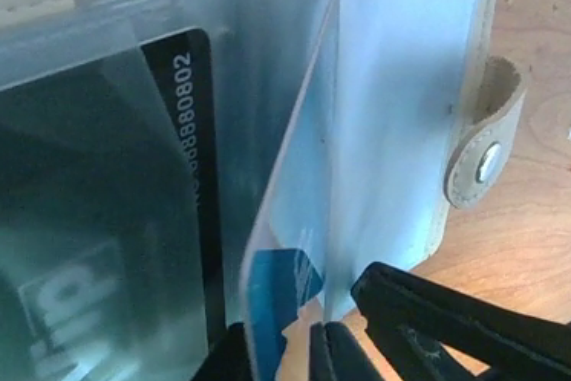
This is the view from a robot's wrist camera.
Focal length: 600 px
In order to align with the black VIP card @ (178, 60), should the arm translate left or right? left
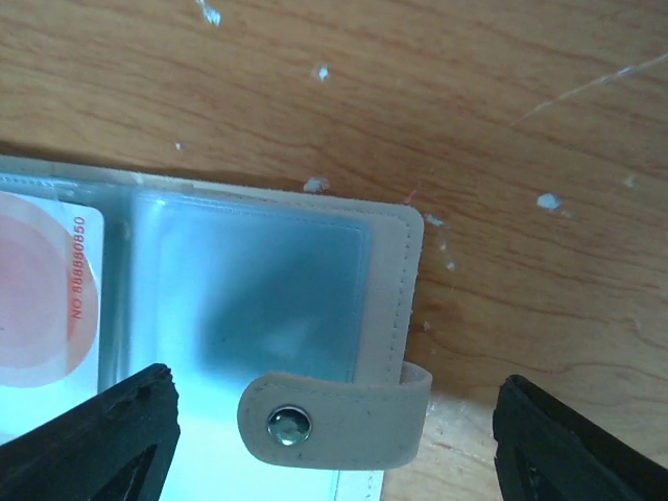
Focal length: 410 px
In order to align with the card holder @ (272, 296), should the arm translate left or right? left
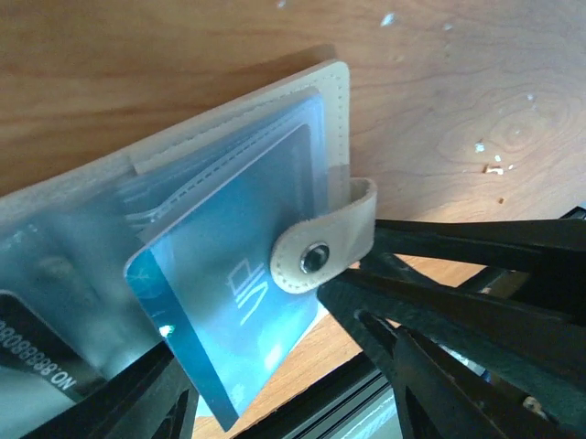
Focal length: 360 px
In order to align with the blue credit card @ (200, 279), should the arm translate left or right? left
